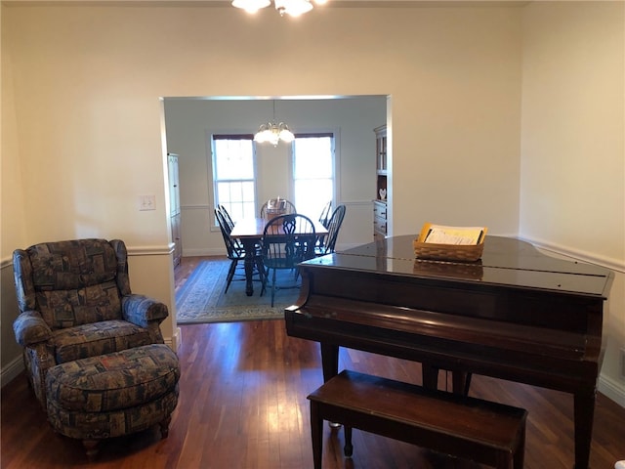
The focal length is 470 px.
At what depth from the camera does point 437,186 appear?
142 inches

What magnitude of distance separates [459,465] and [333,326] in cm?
88

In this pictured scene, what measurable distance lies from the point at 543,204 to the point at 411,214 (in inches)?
36.5

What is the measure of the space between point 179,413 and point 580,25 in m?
3.29

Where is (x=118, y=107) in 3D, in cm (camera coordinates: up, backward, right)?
(91, -333, -139)

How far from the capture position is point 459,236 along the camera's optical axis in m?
2.27

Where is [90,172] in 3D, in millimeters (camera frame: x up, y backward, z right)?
(449, -3367, -1609)

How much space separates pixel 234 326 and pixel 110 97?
2.12 metres

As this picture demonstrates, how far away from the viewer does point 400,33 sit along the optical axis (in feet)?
11.2

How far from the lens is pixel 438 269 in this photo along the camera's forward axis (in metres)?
2.01

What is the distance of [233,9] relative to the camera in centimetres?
332

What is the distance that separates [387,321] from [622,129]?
175 centimetres

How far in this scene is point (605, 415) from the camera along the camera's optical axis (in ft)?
8.33

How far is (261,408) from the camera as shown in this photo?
2682mm

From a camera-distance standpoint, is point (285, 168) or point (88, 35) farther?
point (285, 168)

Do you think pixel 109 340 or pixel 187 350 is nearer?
pixel 109 340

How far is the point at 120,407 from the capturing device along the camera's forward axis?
2221 millimetres

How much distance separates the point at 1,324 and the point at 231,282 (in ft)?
9.48

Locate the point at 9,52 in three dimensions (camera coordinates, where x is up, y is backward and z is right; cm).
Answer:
(125, -319, -208)

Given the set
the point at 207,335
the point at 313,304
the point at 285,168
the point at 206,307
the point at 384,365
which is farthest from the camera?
the point at 285,168

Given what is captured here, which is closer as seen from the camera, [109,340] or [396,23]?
[109,340]

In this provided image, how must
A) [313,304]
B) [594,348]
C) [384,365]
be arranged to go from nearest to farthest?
1. [594,348]
2. [313,304]
3. [384,365]

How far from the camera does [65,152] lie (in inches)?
131
